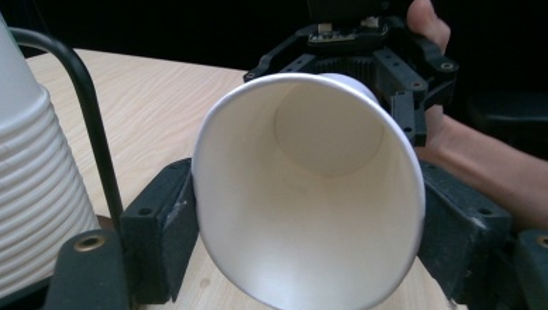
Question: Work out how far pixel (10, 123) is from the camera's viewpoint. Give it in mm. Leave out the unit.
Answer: 96

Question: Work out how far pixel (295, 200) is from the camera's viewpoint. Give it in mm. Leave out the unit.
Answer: 129

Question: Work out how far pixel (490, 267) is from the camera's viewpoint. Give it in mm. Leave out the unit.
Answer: 66

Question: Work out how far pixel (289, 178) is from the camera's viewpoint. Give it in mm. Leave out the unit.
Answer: 140

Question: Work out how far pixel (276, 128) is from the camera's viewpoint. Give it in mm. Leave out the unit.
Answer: 142

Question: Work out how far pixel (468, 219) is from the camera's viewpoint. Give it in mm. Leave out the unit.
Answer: 66

